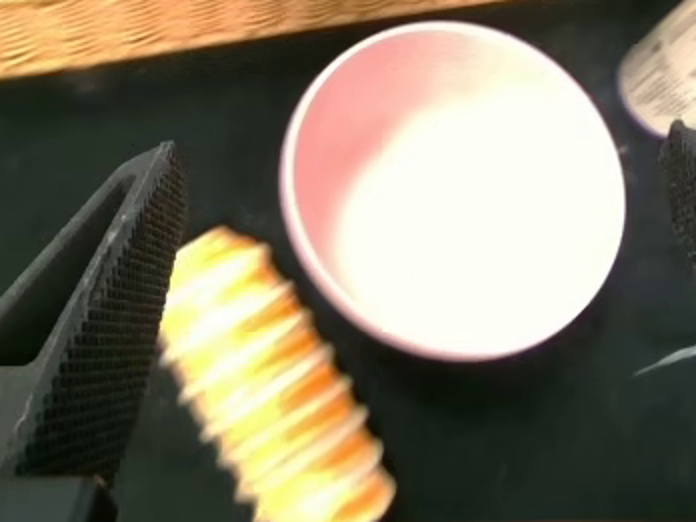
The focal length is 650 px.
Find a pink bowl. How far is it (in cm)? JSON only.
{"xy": [455, 197], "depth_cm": 34.8}
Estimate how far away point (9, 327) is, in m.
0.079
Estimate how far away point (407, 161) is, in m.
0.350
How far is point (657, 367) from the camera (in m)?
0.337
